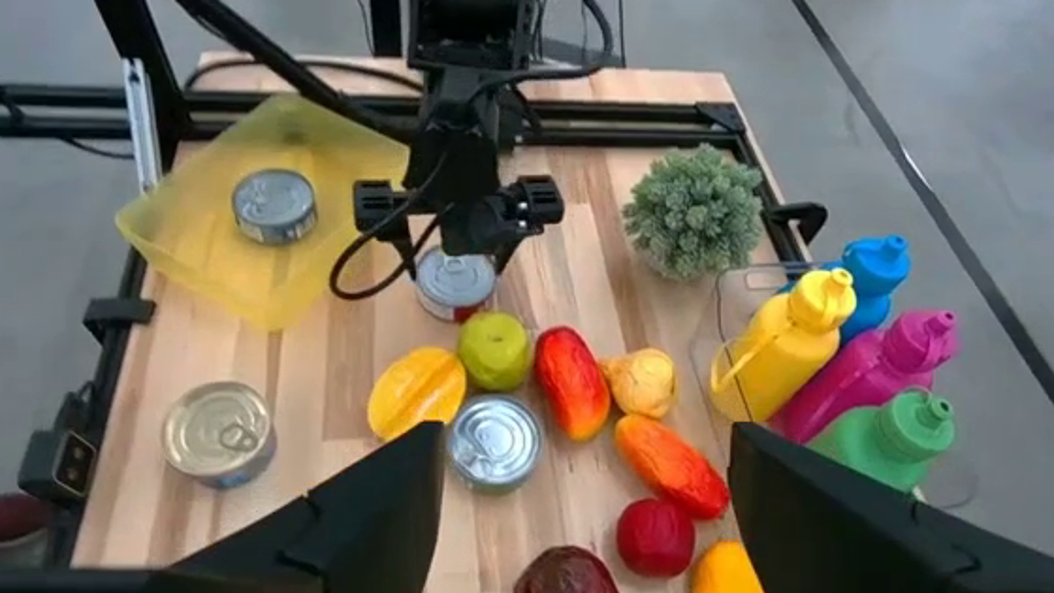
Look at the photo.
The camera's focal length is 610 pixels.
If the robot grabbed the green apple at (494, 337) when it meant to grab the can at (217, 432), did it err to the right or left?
right

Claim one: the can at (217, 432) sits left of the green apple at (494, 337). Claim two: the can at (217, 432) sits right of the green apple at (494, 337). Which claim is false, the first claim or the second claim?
the second claim

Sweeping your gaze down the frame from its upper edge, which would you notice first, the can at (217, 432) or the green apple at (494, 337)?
the green apple

